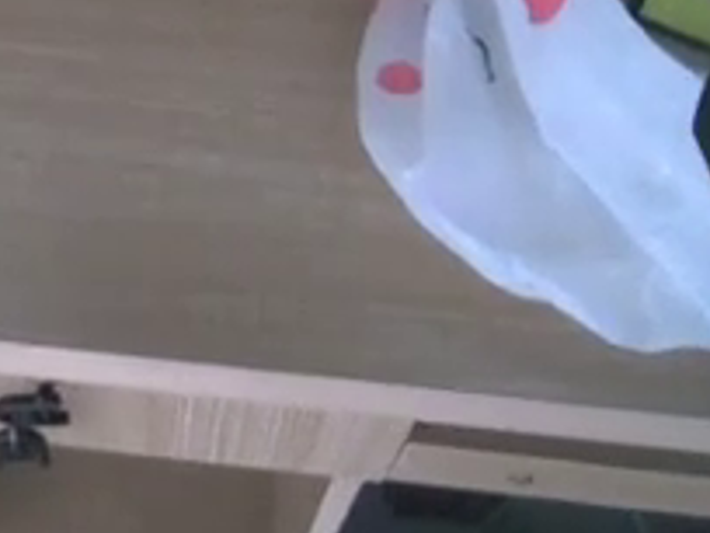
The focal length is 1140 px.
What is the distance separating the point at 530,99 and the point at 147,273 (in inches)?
5.58

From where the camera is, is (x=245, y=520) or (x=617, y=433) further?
(x=245, y=520)

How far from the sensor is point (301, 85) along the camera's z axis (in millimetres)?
455

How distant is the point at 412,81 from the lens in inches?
16.37

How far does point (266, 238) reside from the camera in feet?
1.37

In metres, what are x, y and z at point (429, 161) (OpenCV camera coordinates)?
(0.023, -0.035, 0.393)

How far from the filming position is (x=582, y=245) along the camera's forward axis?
0.39 m

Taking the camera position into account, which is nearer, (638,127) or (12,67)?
(638,127)

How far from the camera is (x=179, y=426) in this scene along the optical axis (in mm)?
487

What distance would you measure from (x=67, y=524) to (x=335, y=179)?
58.8cm

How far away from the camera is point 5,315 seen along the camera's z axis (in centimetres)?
38.6

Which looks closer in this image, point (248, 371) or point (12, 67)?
point (248, 371)

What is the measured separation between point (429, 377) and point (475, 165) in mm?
72

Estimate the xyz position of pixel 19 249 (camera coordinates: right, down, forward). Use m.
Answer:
(-0.119, -0.005, 0.399)

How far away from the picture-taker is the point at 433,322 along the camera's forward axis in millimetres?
414

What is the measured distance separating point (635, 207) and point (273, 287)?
0.395 ft

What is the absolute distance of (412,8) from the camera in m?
0.44

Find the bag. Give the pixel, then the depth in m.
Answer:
[558,106], 0.390 m
